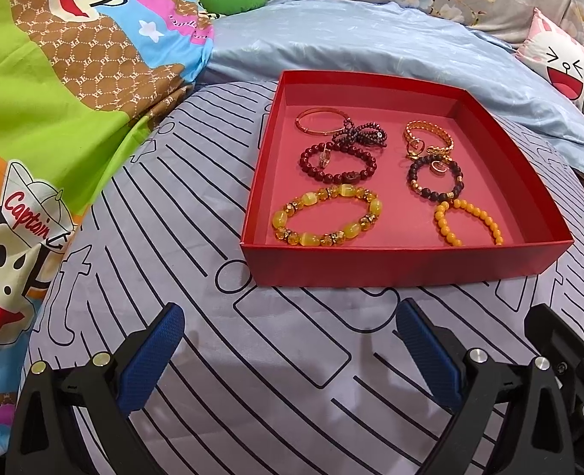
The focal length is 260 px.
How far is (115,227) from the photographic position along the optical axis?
20.0 centimetres

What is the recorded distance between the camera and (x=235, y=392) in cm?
13.1

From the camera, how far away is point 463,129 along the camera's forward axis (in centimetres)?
26.5

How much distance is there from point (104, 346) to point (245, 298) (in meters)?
0.113

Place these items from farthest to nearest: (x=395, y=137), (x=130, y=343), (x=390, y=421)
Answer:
(x=395, y=137)
(x=390, y=421)
(x=130, y=343)

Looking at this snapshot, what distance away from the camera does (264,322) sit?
155mm

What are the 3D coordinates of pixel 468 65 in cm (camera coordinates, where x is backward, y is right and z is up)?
(-37.7, 38.3, 36.1)

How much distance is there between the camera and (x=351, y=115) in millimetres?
281

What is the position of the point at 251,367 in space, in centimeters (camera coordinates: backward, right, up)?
(-14.0, -2.3, -7.6)

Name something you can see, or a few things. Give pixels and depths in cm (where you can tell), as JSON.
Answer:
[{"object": "shallow red box", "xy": [408, 266], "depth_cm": 13.6}, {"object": "orange bead bracelet", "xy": [468, 220]}, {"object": "black bead bracelet", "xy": [435, 178]}, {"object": "monkey-print blanket", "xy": [30, 97]}, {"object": "thin rose-gold bangle", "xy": [322, 121]}, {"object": "gold chain bracelet", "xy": [429, 136]}]

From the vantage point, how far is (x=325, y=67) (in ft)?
1.289

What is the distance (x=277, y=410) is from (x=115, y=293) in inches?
5.61

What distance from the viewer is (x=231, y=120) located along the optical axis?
0.290 metres

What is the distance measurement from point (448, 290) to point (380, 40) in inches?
20.34

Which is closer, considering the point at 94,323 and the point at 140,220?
the point at 94,323

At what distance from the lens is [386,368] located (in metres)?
0.135

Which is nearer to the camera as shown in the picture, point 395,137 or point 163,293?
point 163,293

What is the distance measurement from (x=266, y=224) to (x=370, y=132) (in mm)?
158
